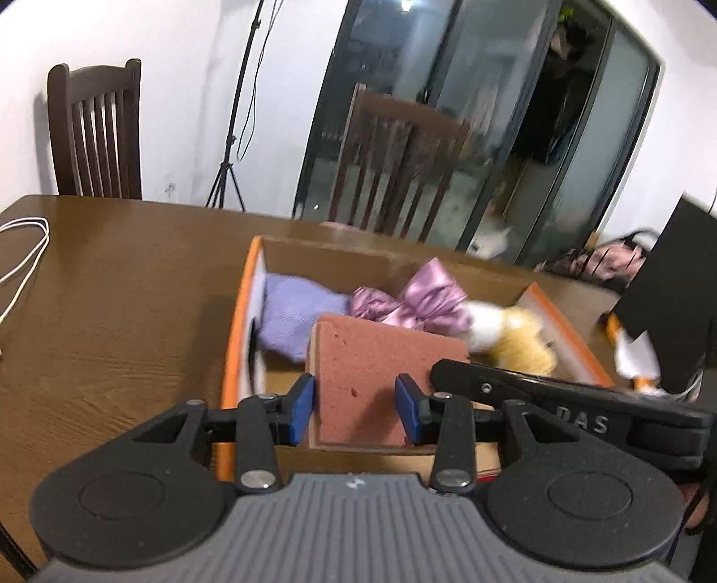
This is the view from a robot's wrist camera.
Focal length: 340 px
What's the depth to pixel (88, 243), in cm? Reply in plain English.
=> The depth is 31.4 centimeters.
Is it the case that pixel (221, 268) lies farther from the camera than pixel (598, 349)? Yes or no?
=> No.
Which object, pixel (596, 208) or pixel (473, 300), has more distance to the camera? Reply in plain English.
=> Probably pixel (596, 208).
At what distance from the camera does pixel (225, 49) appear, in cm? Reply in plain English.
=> The camera is 119.1 centimeters from pixel (225, 49).
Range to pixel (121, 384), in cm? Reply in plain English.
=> I'd estimate 20.4 centimeters.
